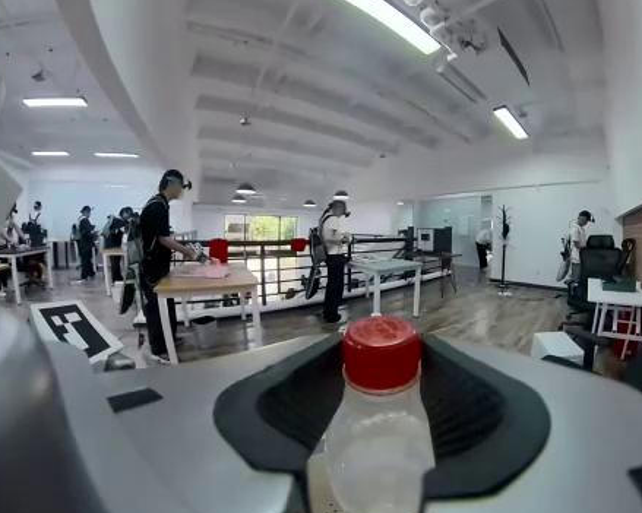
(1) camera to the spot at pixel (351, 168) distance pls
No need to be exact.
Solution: 21 feet.
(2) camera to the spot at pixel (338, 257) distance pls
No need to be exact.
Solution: 9 feet.
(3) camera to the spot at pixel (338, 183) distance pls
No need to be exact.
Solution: 21 feet.
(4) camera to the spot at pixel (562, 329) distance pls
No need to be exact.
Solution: 5 feet.
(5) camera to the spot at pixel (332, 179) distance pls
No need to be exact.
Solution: 21 feet.
